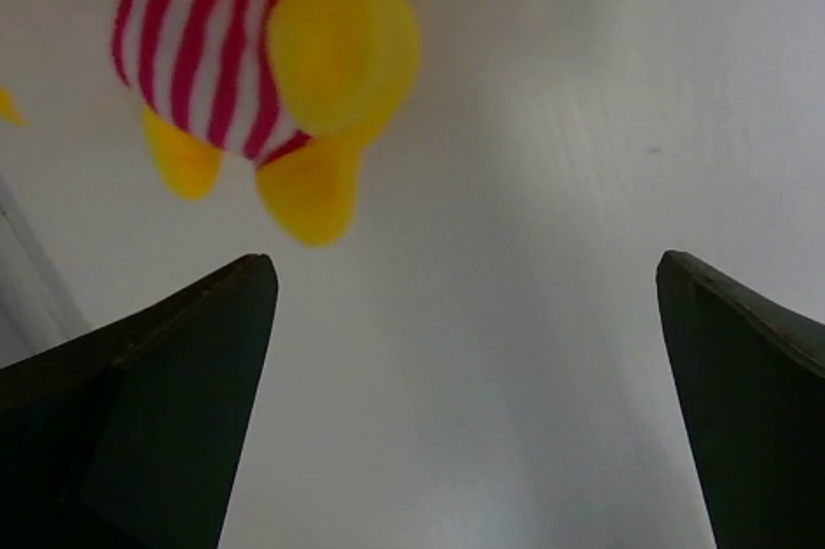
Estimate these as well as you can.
With the camera held level facing north, which way from centre lies the pink-and-white striped shirt near (196, 6), east or west?
west

Suppose you trimmed away the right half of the picture. Would most of the yellow stuffed toy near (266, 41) remain?
yes

